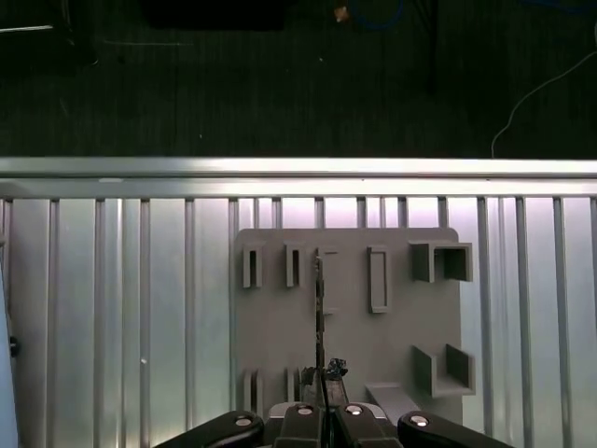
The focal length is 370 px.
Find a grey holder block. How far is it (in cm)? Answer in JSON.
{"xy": [446, 377], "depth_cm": 32.3}
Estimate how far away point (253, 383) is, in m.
0.321
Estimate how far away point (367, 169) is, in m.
0.348
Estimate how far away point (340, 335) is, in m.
0.333
